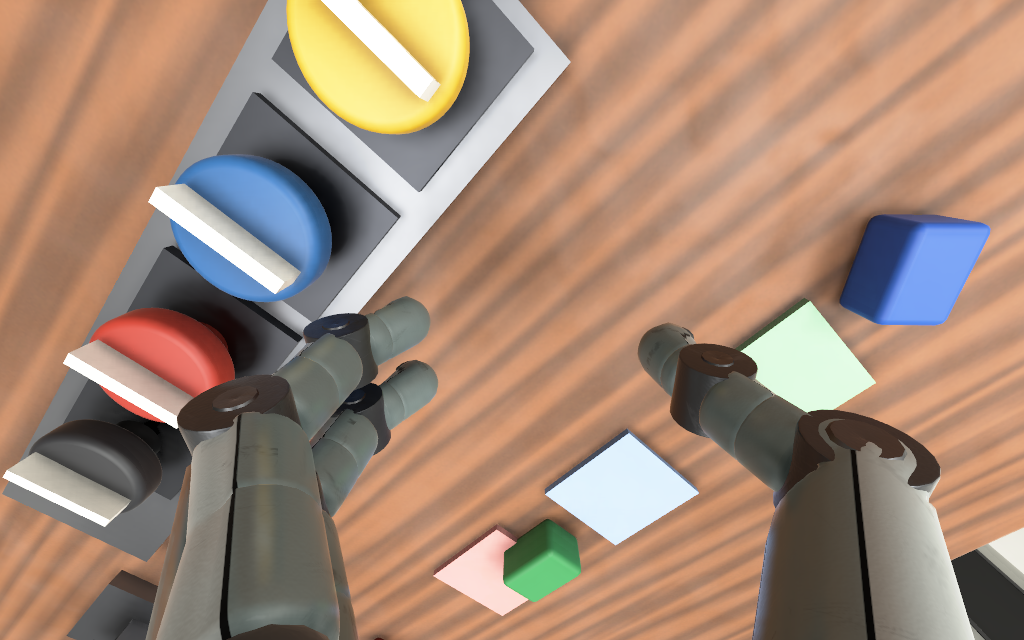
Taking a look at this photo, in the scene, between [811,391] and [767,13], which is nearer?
[767,13]

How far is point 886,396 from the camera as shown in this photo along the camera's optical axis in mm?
211

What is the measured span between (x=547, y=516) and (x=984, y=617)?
683 mm

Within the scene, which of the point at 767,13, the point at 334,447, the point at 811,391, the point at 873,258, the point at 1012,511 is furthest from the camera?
the point at 1012,511

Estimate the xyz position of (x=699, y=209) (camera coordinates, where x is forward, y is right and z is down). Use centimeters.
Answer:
(17.3, 8.3, -4.9)

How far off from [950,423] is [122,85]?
0.434 meters

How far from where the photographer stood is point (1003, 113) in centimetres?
15.6

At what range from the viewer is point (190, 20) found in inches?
5.80

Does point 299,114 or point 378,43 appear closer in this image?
point 378,43

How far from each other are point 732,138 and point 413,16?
0.130 metres

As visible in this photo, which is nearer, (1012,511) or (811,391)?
(811,391)

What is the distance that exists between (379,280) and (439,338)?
0.043 meters

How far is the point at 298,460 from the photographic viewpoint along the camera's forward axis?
62 millimetres

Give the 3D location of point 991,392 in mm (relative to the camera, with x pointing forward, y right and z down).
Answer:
(209, 258, 39)

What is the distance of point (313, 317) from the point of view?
180mm

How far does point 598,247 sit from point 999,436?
0.260m

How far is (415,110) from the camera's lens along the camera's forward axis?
0.119 metres

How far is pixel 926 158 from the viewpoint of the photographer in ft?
0.534

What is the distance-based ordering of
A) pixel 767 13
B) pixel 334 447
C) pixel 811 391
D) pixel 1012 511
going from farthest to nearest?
pixel 1012 511
pixel 811 391
pixel 767 13
pixel 334 447

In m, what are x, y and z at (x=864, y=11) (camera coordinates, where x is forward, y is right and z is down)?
(0.143, 0.129, -0.113)

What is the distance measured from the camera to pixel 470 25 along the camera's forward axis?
134 mm

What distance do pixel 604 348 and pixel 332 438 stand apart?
14.1 centimetres

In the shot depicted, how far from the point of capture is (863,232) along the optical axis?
6.92 inches
